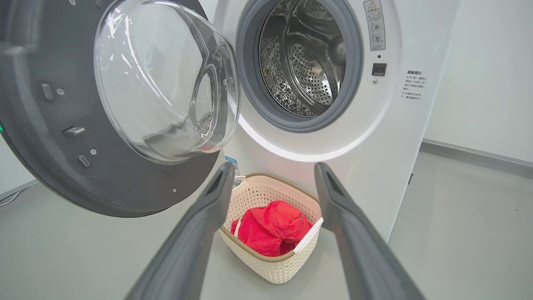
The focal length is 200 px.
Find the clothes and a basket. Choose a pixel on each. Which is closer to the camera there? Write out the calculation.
Clothes: at (271, 227), depth: about 42.3 cm
Basket: at (271, 266), depth: about 37.0 cm
Comparison: 37.0 < 42.3
Closer to the camera: basket
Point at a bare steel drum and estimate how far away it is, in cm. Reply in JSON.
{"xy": [308, 62], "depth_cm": 37.6}
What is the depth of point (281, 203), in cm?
48.0
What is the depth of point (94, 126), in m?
0.211
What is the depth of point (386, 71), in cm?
29.4
